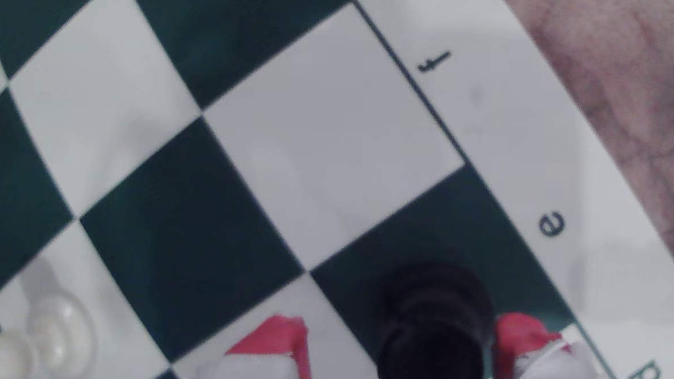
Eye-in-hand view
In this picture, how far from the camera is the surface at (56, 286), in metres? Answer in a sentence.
The z-distance from the camera to the surface at (56, 286) is 0.144 metres.

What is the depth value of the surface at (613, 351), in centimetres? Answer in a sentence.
The surface at (613, 351) lies at roughly 12.7 centimetres from the camera.

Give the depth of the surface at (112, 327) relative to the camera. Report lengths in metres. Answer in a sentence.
The distance between the lens and the surface at (112, 327) is 0.142 metres.

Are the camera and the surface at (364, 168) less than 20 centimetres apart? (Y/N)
Y.

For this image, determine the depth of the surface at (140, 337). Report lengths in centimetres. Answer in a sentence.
From the viewpoint of this photo, the surface at (140, 337) is 14.1 centimetres away.

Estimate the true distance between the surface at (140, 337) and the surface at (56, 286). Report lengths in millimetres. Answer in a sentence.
The actual distance between the surface at (140, 337) and the surface at (56, 286) is close to 24 millimetres.

